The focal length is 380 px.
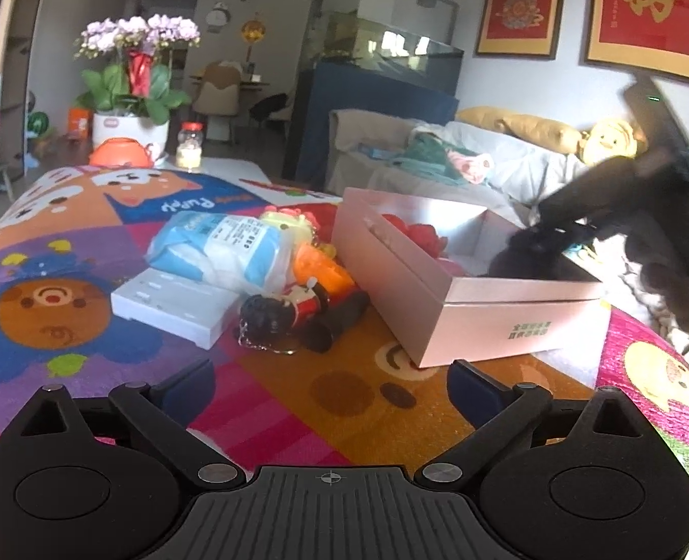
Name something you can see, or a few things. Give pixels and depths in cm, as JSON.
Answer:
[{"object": "white flat box", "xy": [175, 306], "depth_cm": 22.1}]

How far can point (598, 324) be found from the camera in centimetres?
35.9

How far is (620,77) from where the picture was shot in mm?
1173

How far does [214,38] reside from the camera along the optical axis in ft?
13.817

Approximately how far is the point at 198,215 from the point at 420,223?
23.9 cm

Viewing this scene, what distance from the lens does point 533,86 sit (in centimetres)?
167.2

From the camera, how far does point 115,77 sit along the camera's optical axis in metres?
0.863

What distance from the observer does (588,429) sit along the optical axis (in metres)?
0.067

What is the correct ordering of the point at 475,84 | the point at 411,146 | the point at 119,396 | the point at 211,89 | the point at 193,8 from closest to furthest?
the point at 119,396
the point at 411,146
the point at 475,84
the point at 211,89
the point at 193,8

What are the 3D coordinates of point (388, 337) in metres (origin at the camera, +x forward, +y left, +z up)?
(0.275, -0.032, -0.042)

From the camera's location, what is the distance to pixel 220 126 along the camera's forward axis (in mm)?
3756

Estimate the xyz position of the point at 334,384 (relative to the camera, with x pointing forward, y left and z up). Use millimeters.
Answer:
(220, 6, -62)

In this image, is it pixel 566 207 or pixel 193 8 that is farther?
pixel 193 8

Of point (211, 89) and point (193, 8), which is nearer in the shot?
point (211, 89)

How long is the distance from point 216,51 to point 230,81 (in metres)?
1.644

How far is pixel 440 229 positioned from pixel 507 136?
152.6cm

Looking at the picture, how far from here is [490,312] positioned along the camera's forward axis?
0.797ft

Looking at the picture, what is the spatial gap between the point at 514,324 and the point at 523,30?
222.2 cm
